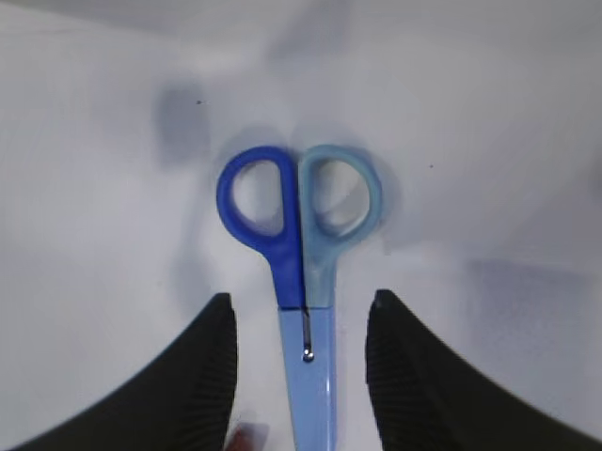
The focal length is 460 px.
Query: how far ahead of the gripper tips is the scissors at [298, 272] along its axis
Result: Approximately 30 mm.
